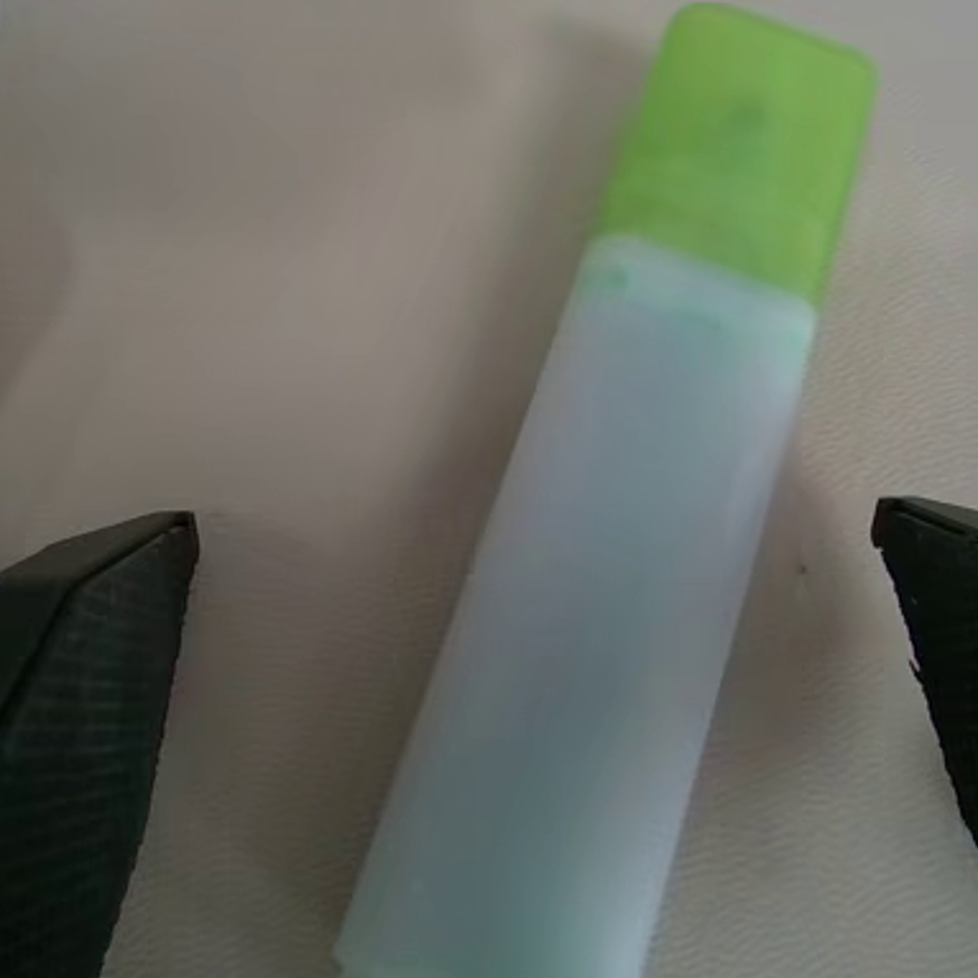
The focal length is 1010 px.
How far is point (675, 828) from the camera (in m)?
0.09
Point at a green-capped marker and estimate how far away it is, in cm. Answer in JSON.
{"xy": [619, 580], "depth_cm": 8.8}
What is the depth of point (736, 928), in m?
0.09
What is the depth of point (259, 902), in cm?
8.8
